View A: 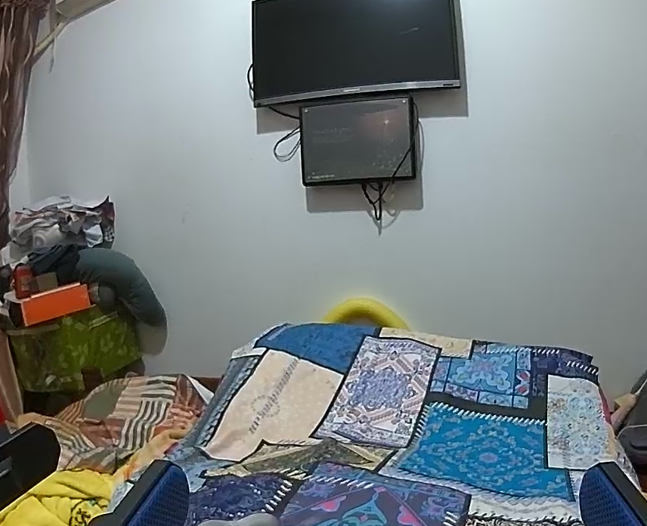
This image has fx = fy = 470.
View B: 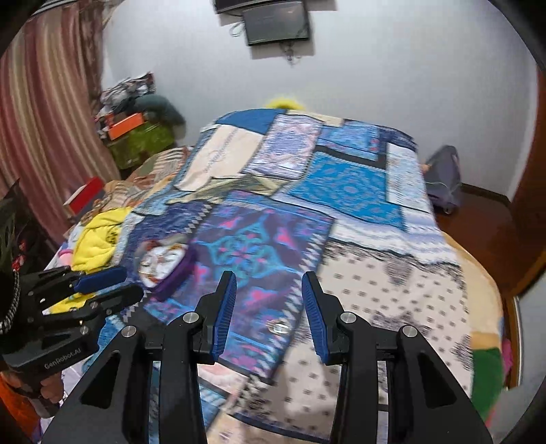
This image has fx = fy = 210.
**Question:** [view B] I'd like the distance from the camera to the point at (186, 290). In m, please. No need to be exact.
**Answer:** 0.3 m

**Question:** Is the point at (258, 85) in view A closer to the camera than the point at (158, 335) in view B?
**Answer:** No

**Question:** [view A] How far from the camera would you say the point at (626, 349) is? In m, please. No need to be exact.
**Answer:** 1.4 m

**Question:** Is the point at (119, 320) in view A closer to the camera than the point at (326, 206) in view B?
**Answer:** No

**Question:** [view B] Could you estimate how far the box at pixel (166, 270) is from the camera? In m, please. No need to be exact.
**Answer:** 0.3 m

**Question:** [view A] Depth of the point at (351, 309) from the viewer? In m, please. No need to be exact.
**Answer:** 1.7 m

